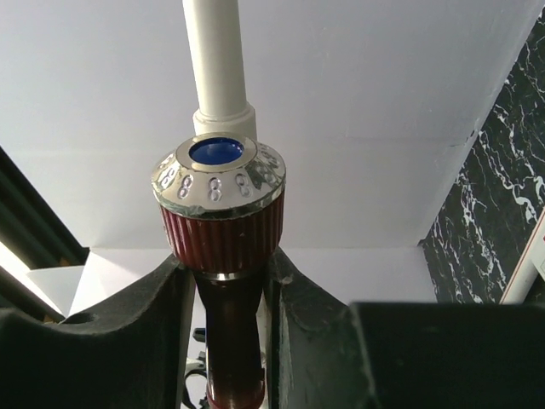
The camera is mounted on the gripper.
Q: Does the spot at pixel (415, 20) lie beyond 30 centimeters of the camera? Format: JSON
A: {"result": true}
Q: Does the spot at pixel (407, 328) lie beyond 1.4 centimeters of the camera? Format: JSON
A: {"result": true}
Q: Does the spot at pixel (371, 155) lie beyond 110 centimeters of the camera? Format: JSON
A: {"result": false}
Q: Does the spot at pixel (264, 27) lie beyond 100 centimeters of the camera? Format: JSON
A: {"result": false}
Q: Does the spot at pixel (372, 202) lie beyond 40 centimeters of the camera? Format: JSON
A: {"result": true}
